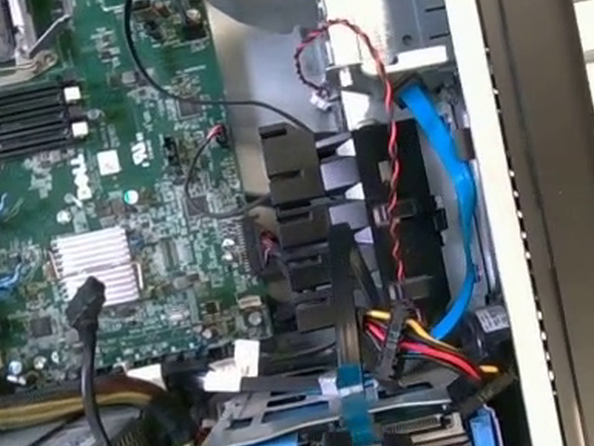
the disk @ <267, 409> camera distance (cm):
26.9
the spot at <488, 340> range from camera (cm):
23.5
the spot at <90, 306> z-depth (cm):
30.7
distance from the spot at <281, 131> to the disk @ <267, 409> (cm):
13.0
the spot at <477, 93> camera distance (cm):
21.7
